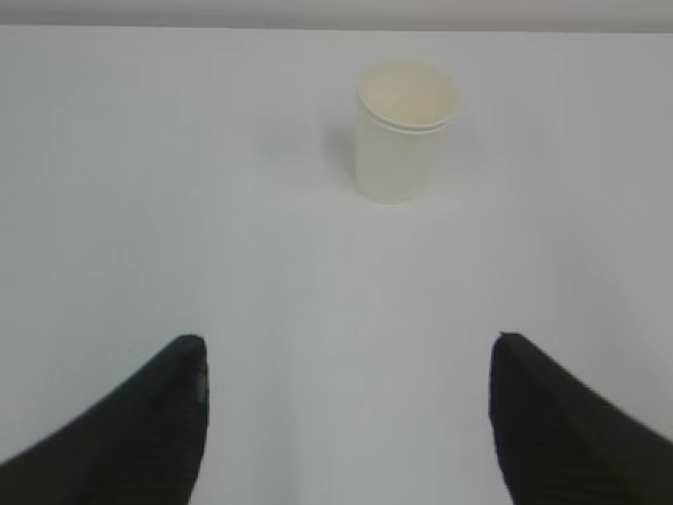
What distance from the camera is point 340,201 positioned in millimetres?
432

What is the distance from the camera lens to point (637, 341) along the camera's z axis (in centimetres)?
38.2

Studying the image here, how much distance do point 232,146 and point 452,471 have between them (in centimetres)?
28.6

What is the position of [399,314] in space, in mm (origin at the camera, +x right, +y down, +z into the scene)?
(42, 41, 378)

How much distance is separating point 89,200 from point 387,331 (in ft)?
0.76

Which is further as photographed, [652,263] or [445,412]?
[652,263]

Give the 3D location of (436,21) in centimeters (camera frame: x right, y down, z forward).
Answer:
(10.5, -24.3, 59.4)

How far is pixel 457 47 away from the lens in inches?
22.27

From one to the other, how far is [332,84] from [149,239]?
0.735 feet

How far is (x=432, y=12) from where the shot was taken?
1.916ft

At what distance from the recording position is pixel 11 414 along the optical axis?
1.054 feet

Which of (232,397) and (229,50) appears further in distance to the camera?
(229,50)

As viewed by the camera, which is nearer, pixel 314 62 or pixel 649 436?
pixel 649 436

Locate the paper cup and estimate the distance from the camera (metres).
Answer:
(406, 132), 0.364 metres

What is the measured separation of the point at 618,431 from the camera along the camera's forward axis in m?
0.08

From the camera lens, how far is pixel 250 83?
0.50 meters

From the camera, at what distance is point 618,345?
14.91 inches

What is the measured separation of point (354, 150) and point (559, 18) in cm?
31.3
